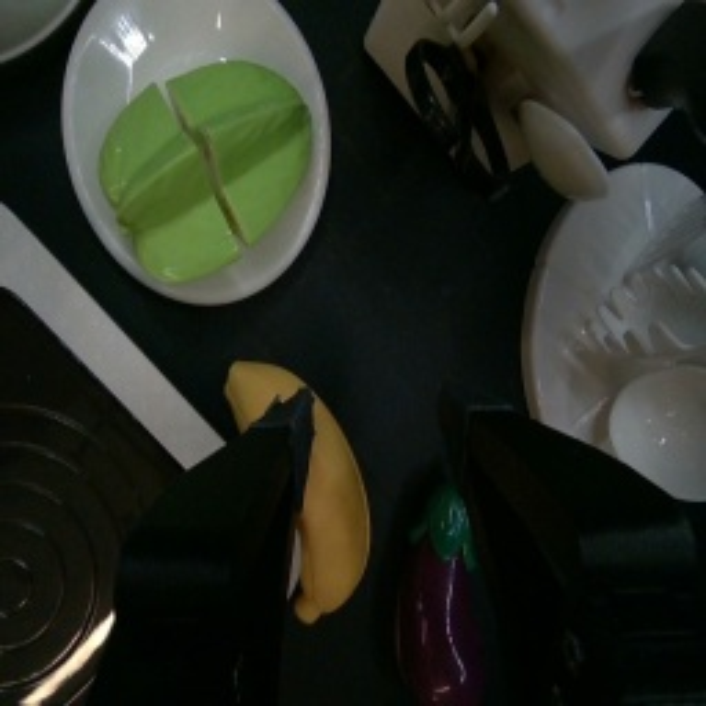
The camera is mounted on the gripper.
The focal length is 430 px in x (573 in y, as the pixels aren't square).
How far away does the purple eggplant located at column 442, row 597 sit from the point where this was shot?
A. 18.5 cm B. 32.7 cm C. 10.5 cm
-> A.
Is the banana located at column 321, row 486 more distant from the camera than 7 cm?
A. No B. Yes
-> B.
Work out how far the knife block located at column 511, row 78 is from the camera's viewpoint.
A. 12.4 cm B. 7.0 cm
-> A.
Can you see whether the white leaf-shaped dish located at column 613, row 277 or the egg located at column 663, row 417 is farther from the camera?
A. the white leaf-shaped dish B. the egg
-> A.
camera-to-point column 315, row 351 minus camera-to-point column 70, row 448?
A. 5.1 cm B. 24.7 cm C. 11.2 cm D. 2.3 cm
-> A.
